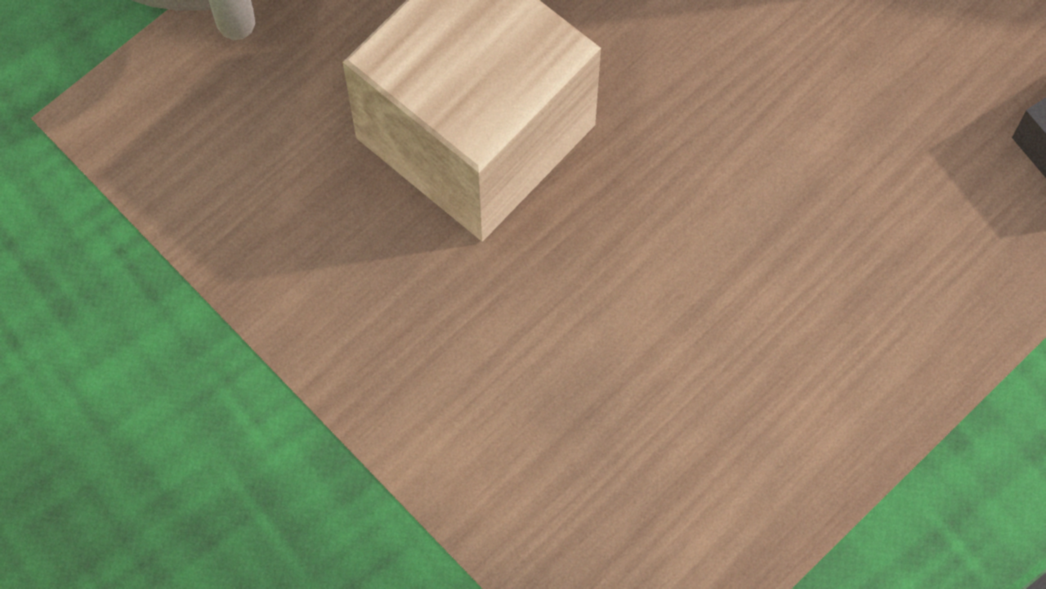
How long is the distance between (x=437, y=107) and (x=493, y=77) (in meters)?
0.016

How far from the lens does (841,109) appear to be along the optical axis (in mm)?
542

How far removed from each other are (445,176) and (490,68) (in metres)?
0.031

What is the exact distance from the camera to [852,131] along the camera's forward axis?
539 mm

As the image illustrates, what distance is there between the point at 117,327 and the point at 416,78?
0.104 metres

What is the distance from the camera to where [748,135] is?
539 mm

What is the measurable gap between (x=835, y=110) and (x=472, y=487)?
0.472 feet

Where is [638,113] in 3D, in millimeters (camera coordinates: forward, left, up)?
(541, -31, 49)

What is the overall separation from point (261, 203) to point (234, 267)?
20 millimetres

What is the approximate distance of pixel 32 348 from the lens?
1.698ft

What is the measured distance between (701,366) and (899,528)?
64 mm

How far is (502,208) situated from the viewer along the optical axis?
0.521 metres

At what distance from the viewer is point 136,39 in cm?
55.0

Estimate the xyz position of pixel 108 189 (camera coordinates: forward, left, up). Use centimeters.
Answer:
(53.3, 11.1, 2.8)

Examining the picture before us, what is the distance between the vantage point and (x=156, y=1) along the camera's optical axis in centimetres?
55.0

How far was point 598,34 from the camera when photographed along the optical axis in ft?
1.805

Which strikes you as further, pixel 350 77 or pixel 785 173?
pixel 785 173

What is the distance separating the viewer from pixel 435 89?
0.493 m

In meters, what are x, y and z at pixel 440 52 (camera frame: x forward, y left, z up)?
(0.497, 0.021, 0.060)
